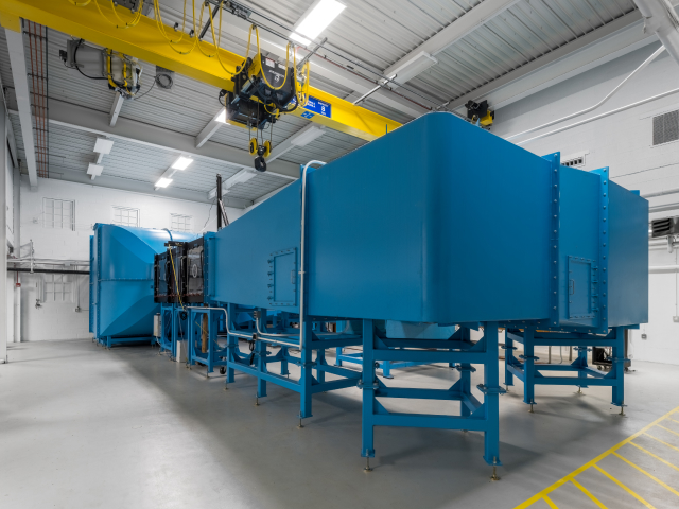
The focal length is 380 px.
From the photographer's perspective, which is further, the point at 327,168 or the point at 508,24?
the point at 508,24

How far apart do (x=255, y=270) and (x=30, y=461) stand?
2.23m

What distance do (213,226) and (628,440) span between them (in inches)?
505

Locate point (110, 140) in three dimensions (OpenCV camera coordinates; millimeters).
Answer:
(-5114, -2551, 8546)

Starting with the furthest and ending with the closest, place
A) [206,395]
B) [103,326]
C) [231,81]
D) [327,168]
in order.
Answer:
1. [103,326]
2. [231,81]
3. [206,395]
4. [327,168]

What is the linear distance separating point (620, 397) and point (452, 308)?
3029 millimetres

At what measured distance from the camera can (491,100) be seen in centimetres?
745

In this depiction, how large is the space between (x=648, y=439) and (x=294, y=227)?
3.35 m

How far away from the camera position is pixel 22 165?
982cm

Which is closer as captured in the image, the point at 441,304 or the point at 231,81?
the point at 441,304

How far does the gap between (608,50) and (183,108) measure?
24.7 ft

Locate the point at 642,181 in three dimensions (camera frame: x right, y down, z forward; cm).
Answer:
(485, -116, 610)

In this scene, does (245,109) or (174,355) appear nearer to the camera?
(245,109)

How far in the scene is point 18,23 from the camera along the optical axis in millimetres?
4122

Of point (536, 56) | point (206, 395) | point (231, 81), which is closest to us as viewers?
point (206, 395)

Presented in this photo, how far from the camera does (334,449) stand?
2.87 meters

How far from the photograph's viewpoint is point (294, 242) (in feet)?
10.4

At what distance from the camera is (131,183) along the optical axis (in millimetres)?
11798

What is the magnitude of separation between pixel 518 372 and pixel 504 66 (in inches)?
211

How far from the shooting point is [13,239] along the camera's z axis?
9230mm

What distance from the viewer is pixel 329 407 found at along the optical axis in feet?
13.0

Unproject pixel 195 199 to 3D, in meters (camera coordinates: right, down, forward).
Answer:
(-4.96, -1.89, 13.18)

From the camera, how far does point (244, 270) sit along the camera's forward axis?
4.23 meters
